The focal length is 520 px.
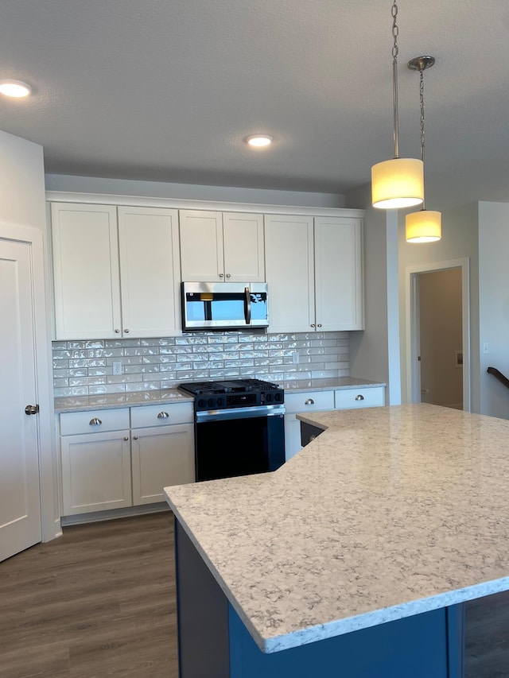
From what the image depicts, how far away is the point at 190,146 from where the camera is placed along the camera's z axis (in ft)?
11.4

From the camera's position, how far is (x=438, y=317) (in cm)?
729

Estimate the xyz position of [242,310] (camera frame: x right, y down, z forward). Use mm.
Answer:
(-100, -232, 4234)

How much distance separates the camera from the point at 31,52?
2258mm

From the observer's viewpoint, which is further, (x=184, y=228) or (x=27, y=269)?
(x=184, y=228)

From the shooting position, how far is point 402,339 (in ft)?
21.9

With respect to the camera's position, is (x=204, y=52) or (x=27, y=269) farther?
(x=27, y=269)

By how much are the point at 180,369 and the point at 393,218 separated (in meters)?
2.19

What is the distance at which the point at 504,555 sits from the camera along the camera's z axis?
3.84 ft

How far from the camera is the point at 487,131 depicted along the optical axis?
3320 millimetres

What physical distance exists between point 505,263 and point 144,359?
13.0ft

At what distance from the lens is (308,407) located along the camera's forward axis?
426cm

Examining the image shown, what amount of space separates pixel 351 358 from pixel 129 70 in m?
3.32

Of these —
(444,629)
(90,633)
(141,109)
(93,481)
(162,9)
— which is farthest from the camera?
(93,481)

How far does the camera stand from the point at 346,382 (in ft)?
15.0

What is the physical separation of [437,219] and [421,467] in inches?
50.1

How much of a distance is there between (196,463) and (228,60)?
8.84 feet

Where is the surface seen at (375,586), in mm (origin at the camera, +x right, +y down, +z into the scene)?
(244, 497, 1049)

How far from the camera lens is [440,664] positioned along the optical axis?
55.3 inches

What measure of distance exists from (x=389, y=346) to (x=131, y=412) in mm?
2198

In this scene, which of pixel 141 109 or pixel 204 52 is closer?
pixel 204 52

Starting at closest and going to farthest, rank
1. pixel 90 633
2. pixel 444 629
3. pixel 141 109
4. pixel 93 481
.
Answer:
pixel 444 629 < pixel 90 633 < pixel 141 109 < pixel 93 481

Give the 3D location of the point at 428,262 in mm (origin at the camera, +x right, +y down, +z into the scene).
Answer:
(2054, -903, 6164)
